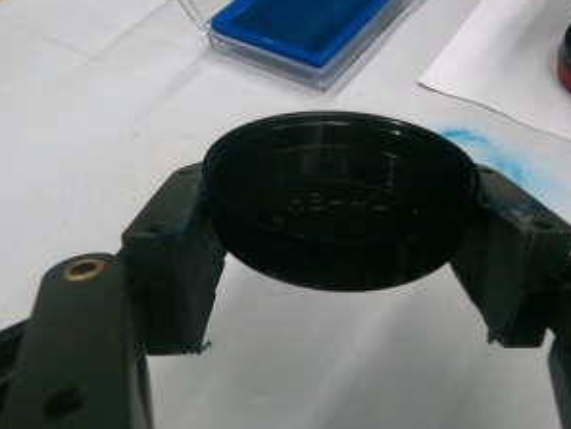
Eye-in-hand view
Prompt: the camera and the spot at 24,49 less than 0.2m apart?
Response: No

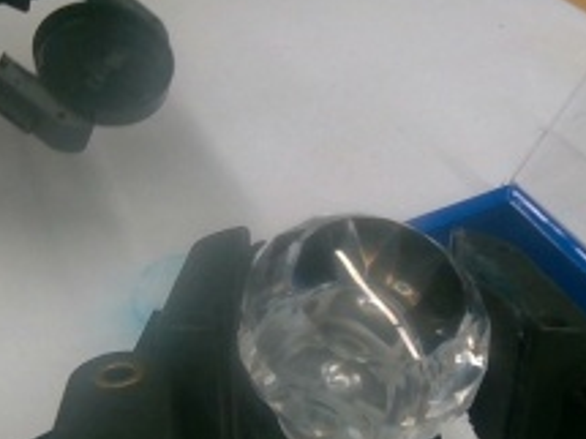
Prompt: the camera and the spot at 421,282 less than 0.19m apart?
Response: Yes

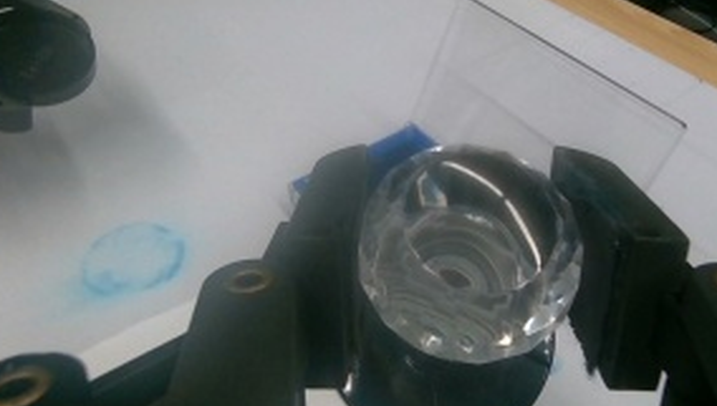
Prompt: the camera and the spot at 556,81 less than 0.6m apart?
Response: Yes

